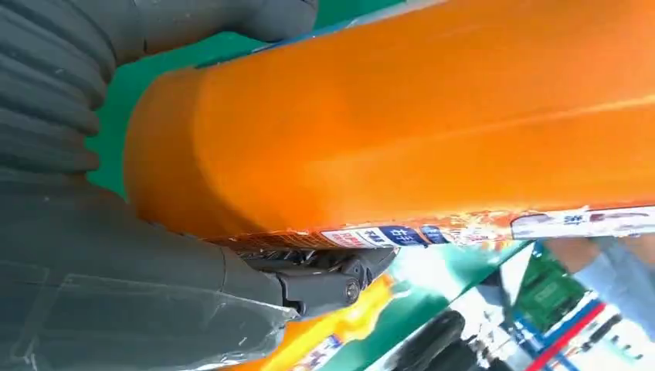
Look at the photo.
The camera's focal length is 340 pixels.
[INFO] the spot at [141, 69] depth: 19.9 cm
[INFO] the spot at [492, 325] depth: 106.2 cm
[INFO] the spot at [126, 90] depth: 20.1 cm
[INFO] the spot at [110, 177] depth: 22.3 cm
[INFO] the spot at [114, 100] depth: 20.1 cm
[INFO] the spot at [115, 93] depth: 19.9 cm
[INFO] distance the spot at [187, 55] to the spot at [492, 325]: 117.5 cm
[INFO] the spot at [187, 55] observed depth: 20.7 cm
